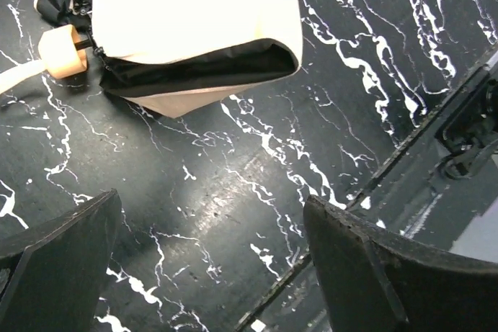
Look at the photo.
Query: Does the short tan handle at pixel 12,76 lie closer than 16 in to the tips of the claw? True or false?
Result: True.
